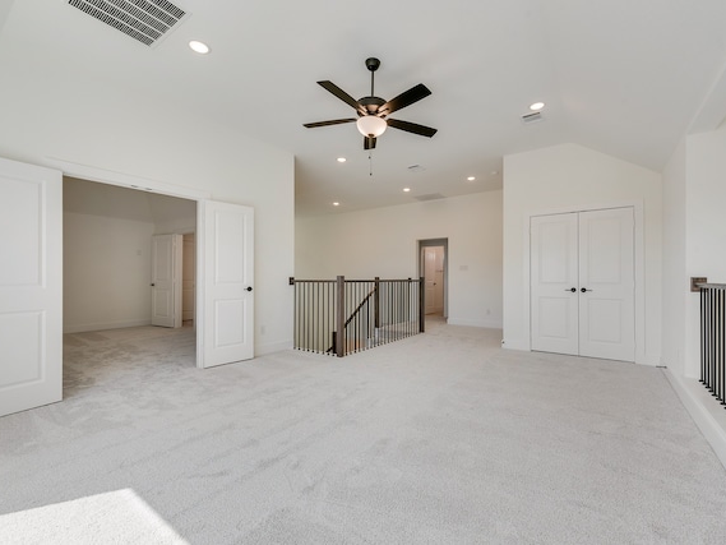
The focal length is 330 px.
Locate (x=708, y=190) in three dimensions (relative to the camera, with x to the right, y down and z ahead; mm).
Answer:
(3123, -736, 2883)

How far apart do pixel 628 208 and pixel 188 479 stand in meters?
5.46

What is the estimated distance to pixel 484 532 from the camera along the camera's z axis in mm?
1442

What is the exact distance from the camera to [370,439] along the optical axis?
2281mm

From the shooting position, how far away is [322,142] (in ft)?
15.7

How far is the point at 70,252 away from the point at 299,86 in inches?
245

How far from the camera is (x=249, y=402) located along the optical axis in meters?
2.99

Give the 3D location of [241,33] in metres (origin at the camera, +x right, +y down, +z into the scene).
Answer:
(-0.97, -1.92, 2.73)

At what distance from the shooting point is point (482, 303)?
7.40m

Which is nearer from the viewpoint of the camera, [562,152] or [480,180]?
[562,152]

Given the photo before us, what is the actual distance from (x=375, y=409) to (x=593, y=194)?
13.6 ft

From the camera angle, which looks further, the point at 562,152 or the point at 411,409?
the point at 562,152

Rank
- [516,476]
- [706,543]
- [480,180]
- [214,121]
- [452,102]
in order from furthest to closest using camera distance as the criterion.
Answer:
1. [480,180]
2. [214,121]
3. [452,102]
4. [516,476]
5. [706,543]

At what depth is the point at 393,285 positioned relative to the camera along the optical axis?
21.8 feet

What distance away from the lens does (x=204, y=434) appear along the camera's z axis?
2.40 metres

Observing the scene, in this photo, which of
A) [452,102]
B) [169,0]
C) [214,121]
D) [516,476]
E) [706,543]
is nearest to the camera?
[706,543]

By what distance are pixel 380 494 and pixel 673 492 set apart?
1.53m

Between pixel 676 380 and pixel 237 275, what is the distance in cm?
500

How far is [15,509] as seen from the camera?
5.46 ft

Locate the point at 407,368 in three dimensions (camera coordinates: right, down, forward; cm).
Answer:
(55, 117, 405)

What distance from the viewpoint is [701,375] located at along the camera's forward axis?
2.92 m

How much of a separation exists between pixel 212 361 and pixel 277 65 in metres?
3.33

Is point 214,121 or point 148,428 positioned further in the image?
point 214,121
